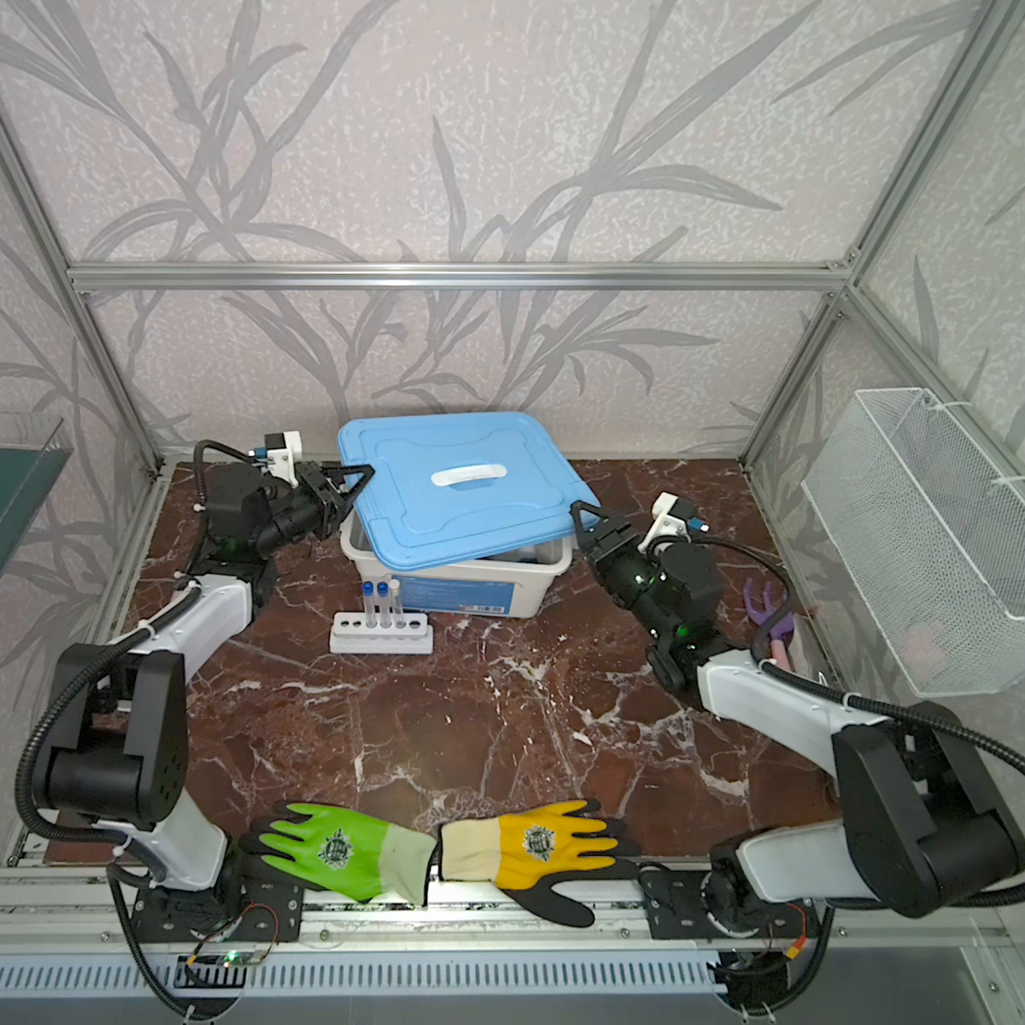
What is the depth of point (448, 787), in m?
0.851
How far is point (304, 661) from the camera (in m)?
0.968
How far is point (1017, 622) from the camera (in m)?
0.602
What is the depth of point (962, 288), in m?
0.806
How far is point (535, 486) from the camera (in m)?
0.904
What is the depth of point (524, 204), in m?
0.918
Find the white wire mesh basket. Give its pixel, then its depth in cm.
(960, 576), 65.0 cm
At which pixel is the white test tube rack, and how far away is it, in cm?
(354, 634), 96.7 cm
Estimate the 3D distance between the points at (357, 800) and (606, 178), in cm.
92.5
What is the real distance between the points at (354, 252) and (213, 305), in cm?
25.4
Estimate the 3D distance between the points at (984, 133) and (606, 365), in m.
0.549
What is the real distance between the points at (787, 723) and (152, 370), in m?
1.083
